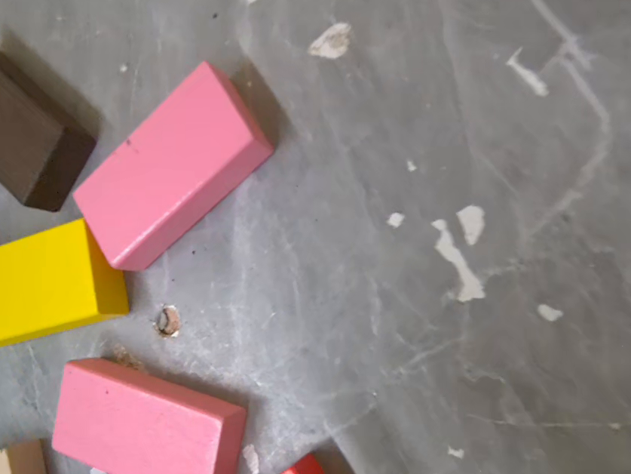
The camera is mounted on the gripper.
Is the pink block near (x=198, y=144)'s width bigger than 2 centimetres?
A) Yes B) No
A)
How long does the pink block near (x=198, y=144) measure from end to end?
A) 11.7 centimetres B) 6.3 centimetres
B)
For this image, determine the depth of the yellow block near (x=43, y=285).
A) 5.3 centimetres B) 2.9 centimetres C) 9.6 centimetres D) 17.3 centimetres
D)
